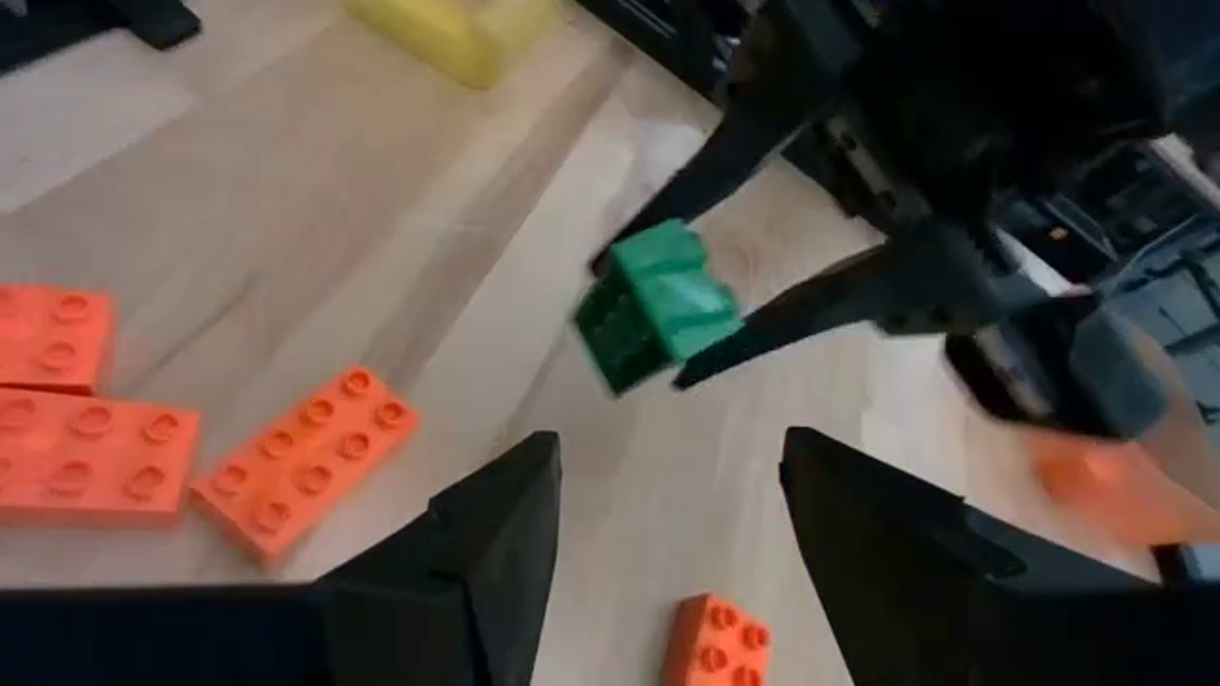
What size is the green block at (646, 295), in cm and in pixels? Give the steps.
Physical size ≈ 3.5 cm
Endpoints: (619, 243), (683, 364)
Size in pixels = √((683 − 619)² + (364 − 243)²) = 137 px
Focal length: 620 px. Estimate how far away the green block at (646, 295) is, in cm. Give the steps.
Depth = focal length × physical size / size in pixels = 620 × 3.5 / 137 = 15.8 cm
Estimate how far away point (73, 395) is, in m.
0.17
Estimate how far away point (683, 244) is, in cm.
16.0
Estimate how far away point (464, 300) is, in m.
0.27
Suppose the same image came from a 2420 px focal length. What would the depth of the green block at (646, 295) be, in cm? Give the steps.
Depth = focal length × physical size / size in pixels = 2420 × 3.5 / 137 = 61.8 cm
